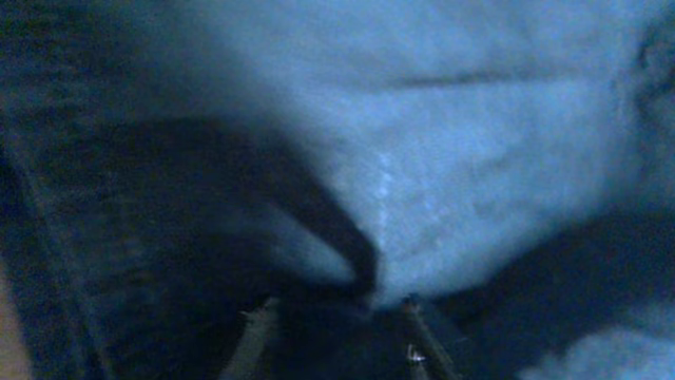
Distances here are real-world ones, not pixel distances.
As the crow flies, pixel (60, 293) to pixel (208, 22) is 75 mm.
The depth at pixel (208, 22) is 92 mm.
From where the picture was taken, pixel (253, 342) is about 66 mm away.
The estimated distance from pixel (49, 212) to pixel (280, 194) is 53 mm.
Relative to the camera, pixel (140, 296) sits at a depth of 81 mm.
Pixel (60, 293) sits 76 mm from the camera.
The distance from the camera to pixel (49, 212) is 75 mm.
